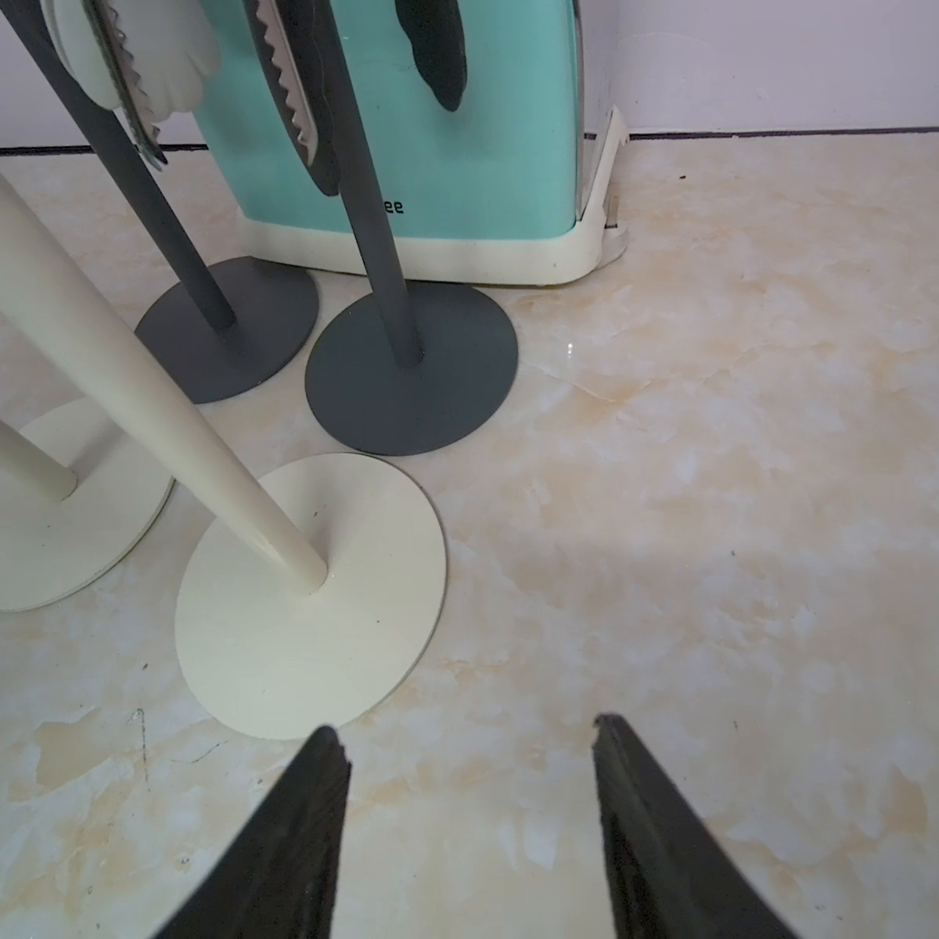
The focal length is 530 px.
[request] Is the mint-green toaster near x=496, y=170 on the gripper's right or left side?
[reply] right
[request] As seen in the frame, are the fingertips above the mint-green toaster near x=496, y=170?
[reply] no
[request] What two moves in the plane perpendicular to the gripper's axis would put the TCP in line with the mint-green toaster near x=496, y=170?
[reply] right 1.3 centimeters / up 8.7 centimeters
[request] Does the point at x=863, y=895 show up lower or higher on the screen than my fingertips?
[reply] lower
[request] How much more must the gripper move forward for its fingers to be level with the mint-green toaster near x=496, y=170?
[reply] 27.2 centimeters
